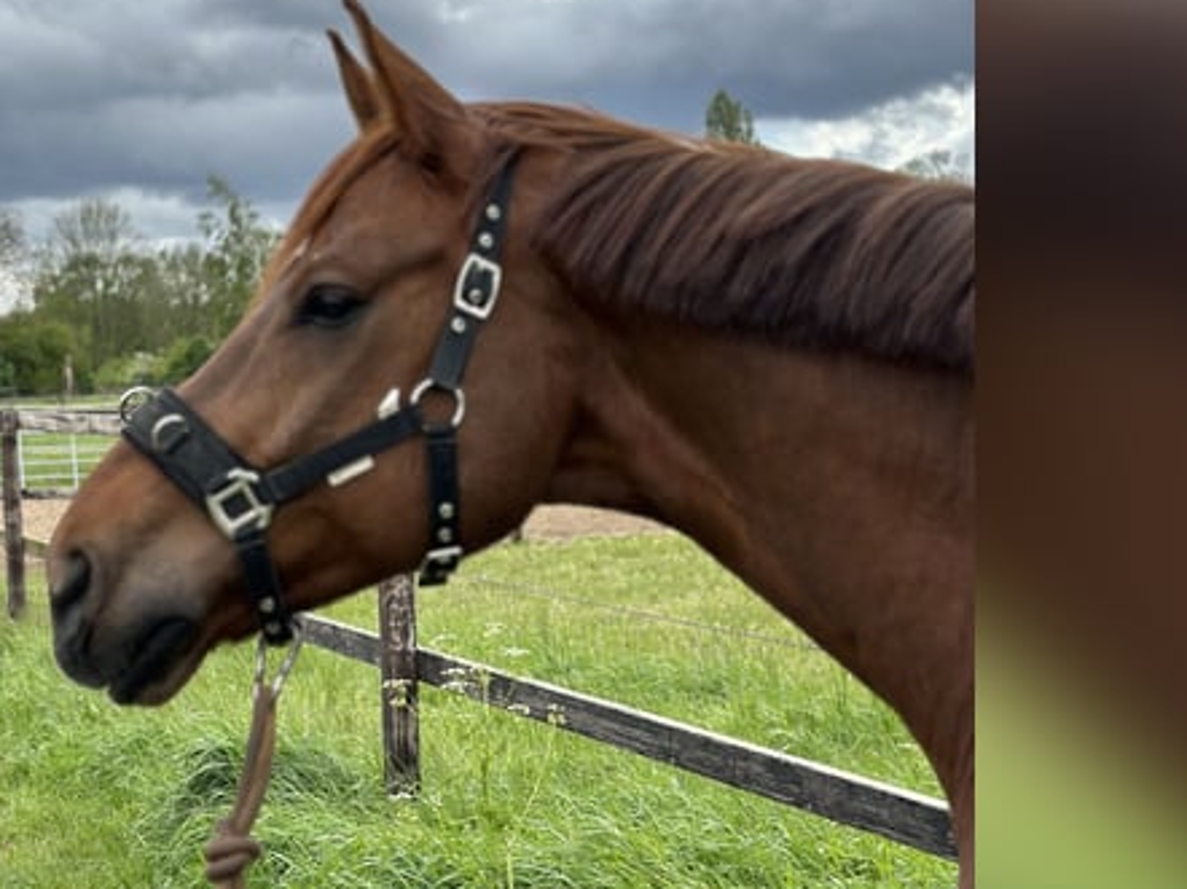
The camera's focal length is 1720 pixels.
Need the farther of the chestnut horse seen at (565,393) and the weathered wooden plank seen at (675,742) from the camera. weathered wooden plank
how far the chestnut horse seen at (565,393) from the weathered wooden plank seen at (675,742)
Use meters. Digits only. 1.43
